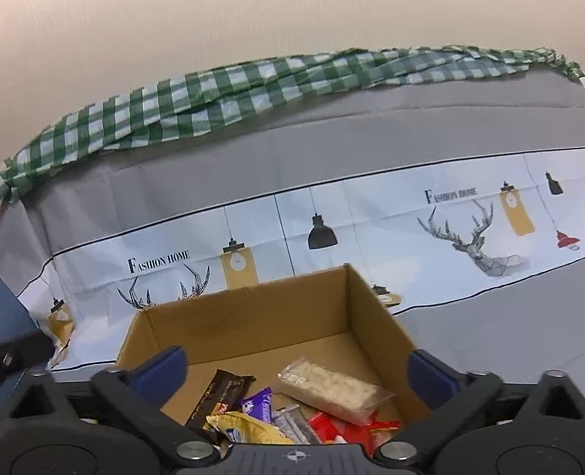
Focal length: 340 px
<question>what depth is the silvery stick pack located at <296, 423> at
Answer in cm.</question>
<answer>29.9</answer>
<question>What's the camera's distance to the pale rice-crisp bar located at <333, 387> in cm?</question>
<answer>32.3</answer>
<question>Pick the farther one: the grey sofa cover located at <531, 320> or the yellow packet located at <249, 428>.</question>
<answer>grey sofa cover</answer>
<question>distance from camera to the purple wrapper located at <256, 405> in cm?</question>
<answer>33.1</answer>
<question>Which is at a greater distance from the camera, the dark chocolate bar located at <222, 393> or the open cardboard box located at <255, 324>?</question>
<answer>open cardboard box</answer>
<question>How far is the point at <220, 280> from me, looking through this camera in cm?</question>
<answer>64.3</answer>
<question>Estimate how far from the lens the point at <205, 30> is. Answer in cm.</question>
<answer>70.6</answer>
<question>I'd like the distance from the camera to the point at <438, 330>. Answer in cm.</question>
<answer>46.0</answer>
